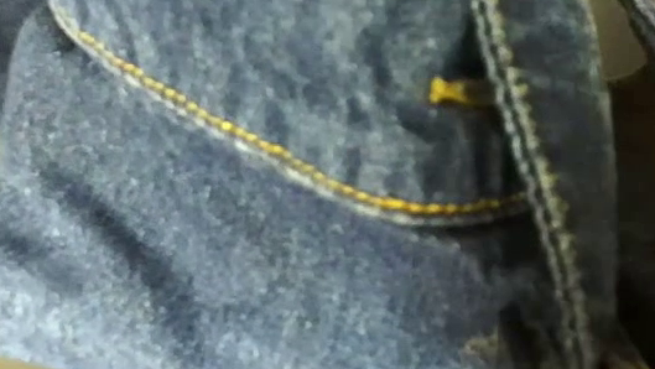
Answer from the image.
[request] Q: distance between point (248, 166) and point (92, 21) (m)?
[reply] The distance is about 0.036 meters.
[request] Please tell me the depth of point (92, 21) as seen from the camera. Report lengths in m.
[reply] Around 0.160 meters.
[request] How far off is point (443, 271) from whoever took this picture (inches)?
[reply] The depth is 5.9 inches.
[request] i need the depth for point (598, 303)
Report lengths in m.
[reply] Approximately 0.143 meters.
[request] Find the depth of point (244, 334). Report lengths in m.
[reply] About 0.163 meters.
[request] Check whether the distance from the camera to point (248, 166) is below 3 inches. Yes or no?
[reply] No.
